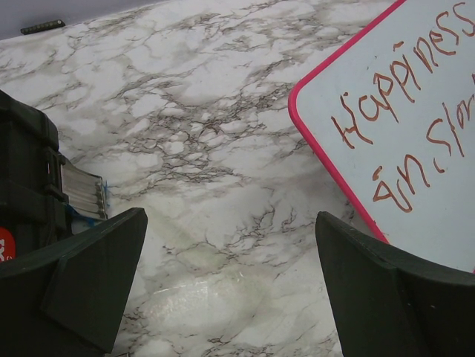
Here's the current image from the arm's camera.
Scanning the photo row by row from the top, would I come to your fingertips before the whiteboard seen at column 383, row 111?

no

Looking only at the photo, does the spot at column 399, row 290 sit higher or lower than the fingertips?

lower

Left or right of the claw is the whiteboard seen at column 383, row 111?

right

